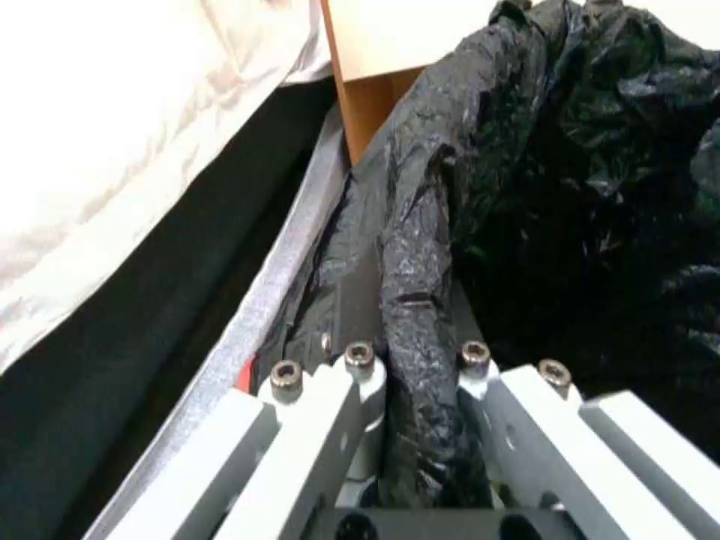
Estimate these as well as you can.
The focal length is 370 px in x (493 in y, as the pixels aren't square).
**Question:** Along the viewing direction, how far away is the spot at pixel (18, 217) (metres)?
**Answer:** 0.235

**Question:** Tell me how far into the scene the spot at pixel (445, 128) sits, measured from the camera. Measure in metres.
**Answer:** 0.120

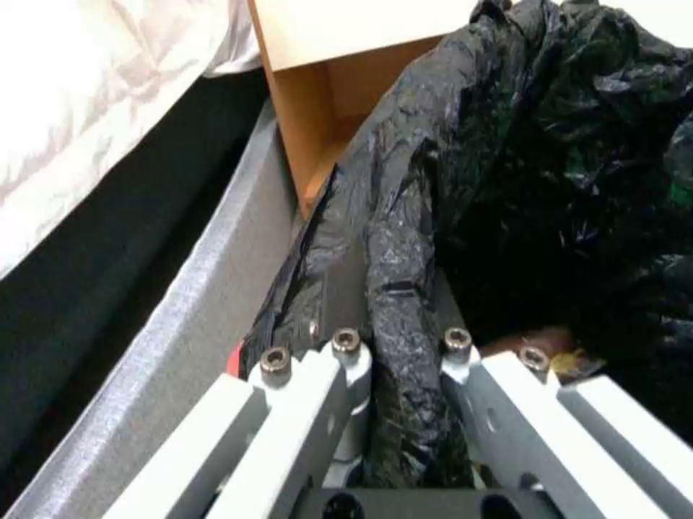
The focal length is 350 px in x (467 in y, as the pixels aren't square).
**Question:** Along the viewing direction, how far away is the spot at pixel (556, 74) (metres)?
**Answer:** 0.155

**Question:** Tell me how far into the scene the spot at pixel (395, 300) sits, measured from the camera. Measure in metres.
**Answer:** 0.099

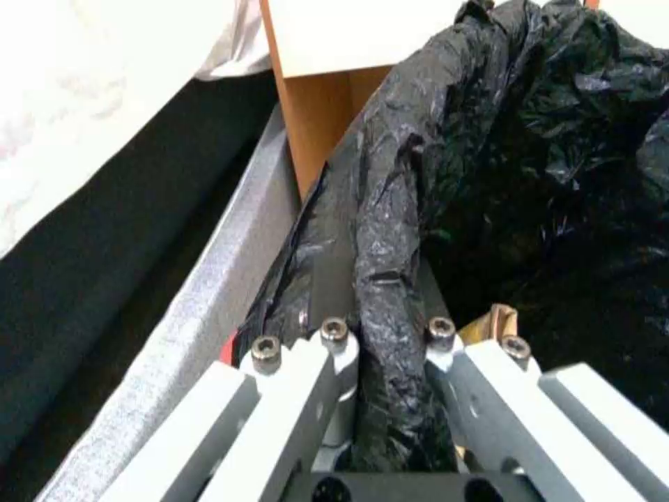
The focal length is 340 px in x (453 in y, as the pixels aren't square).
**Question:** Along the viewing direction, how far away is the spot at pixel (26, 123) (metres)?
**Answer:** 0.232

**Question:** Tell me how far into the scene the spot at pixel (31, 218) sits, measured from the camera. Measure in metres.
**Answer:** 0.242

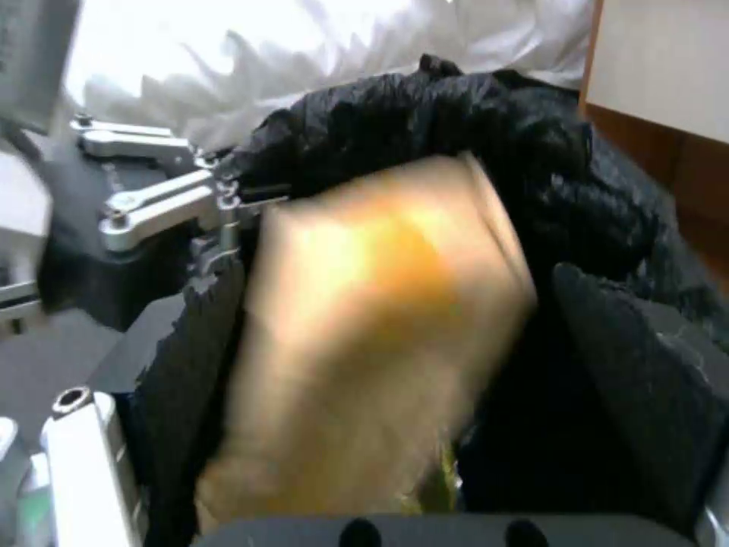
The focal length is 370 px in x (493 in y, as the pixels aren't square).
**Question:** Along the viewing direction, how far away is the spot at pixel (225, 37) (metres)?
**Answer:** 0.419

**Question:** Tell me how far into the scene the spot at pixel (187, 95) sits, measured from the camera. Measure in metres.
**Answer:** 0.422

